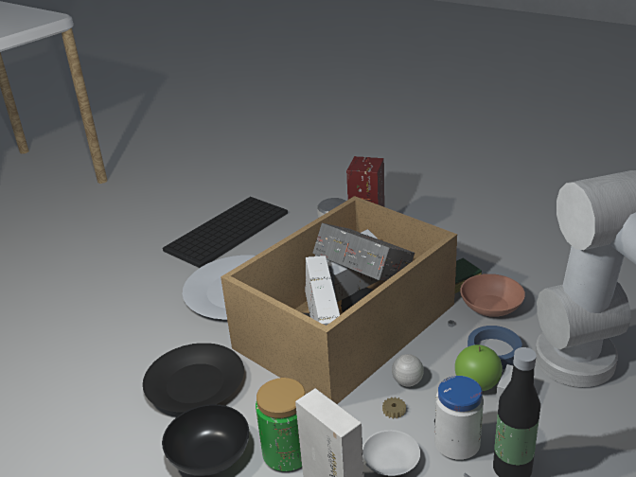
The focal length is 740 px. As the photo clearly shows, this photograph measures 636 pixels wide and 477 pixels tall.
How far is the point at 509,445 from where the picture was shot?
1.093 metres

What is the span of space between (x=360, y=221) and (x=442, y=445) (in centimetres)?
56.5

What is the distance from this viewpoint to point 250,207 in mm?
1885

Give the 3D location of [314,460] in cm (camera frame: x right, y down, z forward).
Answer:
(-0.5, 32.3, 107.8)

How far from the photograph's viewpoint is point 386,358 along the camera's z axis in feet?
4.517

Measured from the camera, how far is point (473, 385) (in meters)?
1.145

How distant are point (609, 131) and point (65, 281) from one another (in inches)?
62.12

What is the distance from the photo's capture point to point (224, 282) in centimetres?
135.3

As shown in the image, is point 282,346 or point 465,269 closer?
point 282,346

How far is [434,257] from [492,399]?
0.280m

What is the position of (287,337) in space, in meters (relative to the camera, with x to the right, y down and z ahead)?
(-0.053, 0.172, 1.287)

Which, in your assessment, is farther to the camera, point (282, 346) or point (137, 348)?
point (137, 348)

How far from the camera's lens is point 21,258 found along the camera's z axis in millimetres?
1773

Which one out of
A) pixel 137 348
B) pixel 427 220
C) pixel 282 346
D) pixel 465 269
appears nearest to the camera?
pixel 282 346

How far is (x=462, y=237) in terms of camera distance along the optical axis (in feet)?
5.702

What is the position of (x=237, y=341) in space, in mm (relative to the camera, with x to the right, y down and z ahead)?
(-154, 196, 1416)

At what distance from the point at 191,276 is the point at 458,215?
0.668 m

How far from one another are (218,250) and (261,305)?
0.456 m

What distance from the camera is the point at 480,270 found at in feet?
5.129

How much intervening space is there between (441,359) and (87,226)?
3.256ft

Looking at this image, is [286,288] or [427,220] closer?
[286,288]

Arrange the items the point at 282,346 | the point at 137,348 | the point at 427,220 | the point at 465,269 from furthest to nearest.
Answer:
the point at 427,220
the point at 465,269
the point at 137,348
the point at 282,346

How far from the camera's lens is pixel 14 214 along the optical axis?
1966 millimetres
